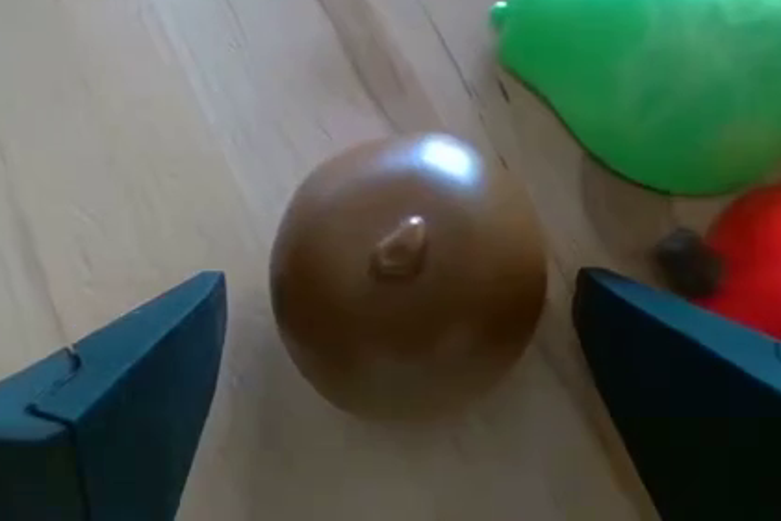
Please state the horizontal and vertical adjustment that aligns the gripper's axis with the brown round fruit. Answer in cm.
0.3 to the left, 1.6 up
